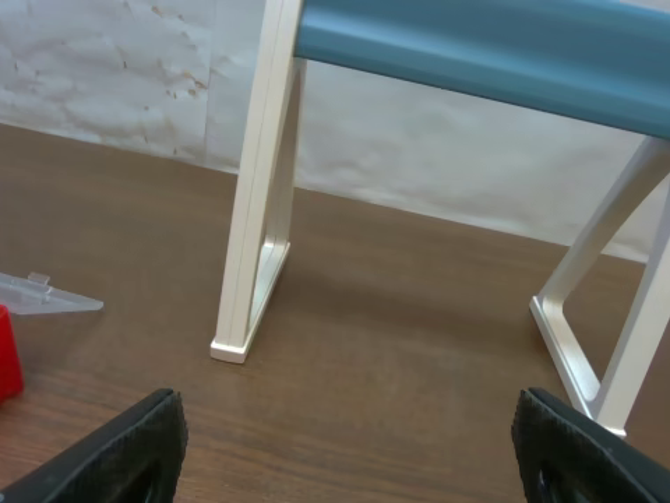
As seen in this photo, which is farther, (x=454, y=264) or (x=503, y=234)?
(x=503, y=234)

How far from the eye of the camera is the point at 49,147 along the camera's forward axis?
597mm

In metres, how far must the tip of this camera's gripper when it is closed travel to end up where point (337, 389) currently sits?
0.239

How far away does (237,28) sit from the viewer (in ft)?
1.820

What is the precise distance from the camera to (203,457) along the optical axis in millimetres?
266

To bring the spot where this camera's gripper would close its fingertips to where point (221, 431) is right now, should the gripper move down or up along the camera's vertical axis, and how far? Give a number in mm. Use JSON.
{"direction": "down", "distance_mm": 80}

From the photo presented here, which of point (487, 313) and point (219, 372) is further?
point (487, 313)

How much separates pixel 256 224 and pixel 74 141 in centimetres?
45.7

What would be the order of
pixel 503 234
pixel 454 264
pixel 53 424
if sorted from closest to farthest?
pixel 53 424 < pixel 454 264 < pixel 503 234

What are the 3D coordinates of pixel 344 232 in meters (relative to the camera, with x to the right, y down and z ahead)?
(0.011, -0.022, 0.544)

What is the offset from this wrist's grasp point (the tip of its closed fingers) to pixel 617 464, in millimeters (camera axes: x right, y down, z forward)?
(38, 0, -35)

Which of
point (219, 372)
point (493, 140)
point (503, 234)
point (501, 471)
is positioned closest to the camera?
point (501, 471)

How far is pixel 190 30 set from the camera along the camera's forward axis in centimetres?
56.1

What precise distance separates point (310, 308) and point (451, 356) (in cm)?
12.8

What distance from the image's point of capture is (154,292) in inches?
15.28

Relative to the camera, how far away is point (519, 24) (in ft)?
0.876

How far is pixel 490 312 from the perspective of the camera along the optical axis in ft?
1.473

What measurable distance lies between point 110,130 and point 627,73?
0.603m

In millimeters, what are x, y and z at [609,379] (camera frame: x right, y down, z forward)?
(196, 91, 318)

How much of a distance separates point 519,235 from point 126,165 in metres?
0.533

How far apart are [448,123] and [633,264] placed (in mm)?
321

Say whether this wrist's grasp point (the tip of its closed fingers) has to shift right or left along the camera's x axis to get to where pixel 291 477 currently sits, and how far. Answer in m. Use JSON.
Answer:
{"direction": "left", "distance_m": 0.029}

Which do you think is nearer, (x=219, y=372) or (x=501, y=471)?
(x=501, y=471)

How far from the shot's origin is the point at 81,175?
0.546 m

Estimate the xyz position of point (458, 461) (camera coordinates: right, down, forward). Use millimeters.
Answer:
(81, 137, 293)

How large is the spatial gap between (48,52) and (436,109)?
50.0 centimetres

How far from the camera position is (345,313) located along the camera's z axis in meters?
0.407
